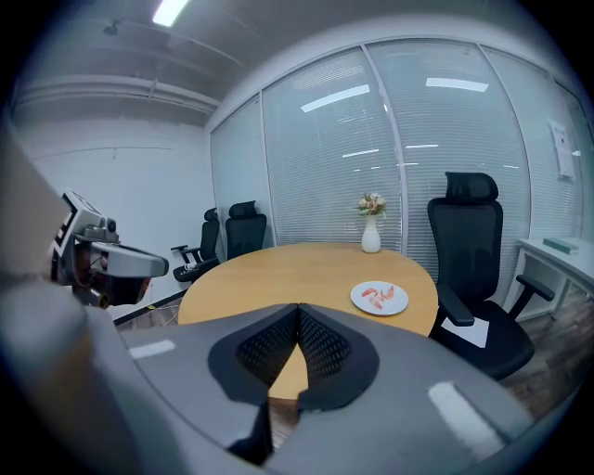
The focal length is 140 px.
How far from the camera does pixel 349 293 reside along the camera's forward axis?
376 mm

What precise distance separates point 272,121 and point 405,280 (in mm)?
1516

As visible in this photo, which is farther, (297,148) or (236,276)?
(297,148)

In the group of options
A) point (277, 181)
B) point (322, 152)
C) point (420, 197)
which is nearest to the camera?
point (420, 197)

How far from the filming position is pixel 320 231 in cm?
107.5

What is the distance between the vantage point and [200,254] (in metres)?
1.732

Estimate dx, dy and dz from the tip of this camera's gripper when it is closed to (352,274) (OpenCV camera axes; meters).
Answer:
(0.205, 0.086, 0.381)

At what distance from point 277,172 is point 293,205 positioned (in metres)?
0.341

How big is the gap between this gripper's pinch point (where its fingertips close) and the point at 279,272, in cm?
49.1

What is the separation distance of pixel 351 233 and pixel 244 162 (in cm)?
130.0

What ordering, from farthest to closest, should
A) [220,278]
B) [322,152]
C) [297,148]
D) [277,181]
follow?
1. [277,181]
2. [297,148]
3. [322,152]
4. [220,278]

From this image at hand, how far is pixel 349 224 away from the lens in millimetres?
944

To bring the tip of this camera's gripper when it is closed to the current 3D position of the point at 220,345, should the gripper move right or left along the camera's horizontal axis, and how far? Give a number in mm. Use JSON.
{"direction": "left", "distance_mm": 24}

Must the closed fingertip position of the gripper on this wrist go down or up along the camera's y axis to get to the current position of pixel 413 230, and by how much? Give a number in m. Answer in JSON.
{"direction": "up", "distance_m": 0.089}

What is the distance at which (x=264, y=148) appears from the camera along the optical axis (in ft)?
3.888

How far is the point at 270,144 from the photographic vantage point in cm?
114.4

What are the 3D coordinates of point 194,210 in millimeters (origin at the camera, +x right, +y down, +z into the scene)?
(-1484, -375, 1714)

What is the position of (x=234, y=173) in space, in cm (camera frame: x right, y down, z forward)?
(-75.6, -73.7, 148.8)

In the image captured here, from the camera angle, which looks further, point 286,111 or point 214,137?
point 214,137

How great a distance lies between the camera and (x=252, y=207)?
1.292m

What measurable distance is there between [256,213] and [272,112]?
0.997 meters

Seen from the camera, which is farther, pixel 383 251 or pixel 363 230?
pixel 363 230

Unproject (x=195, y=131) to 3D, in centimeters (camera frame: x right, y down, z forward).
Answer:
(-161.2, -164.7, 158.3)

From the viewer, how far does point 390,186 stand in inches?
29.47

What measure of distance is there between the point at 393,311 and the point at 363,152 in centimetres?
91.0

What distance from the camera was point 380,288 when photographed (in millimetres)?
359

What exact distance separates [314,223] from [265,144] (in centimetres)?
88.6
